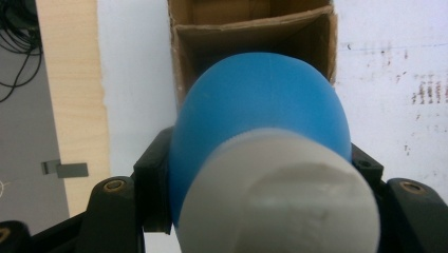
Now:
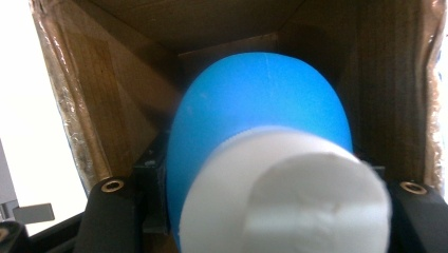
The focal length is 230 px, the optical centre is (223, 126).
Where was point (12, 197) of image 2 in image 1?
[55, 156]
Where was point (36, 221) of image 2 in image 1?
[73, 176]
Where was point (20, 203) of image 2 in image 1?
[62, 161]
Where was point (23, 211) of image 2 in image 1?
[64, 168]
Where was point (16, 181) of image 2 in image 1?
[61, 144]
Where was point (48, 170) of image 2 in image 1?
[87, 136]
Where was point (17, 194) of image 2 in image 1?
[61, 154]
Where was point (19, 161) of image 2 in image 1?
[65, 128]
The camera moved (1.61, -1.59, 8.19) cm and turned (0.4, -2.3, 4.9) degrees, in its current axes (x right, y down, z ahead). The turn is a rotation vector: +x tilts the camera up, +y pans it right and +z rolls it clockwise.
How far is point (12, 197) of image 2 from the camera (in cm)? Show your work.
In image 1: (55, 156)
Lens distortion: small
Without the rotation = (55, 156) rotated by (-0.4, 2.3, -4.9) degrees = (72, 170)
Parallax in x = 72 − 12 = 60 px
Pixels from centre = 72 − 223 = -151 px
Depth = (focal length × move right − pixels from centre × move ahead) ÷ parallax = (230 × 1.61 − (-151) × 8.19) ÷ 60 = (370.3 − (-1236.69)) ÷ 60 = 1606.99 ÷ 60 = 26.8 cm
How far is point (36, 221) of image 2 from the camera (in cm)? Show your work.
In image 1: (73, 176)
Lens distortion: small
Without the rotation = (73, 176) rotated by (-0.4, 2.3, -4.9) degrees = (90, 188)
Parallax in x = 90 − 36 = 54 px
Pixels from centre = 90 − 223 = -133 px
Depth = (focal length × move right − pixels from centre × move ahead) ÷ parallax = (230 × 1.61 − (-133) × 8.19) ÷ 54 = (370.3 − (-1089.27)) ÷ 54 = 1459.57 ÷ 54 = 27.0 cm
